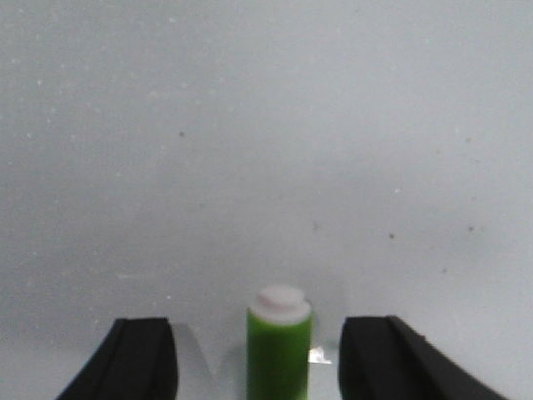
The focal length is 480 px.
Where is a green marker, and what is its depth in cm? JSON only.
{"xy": [279, 318], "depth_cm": 11.0}
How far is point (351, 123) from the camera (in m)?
0.121
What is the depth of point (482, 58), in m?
0.119
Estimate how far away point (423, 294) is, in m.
0.130
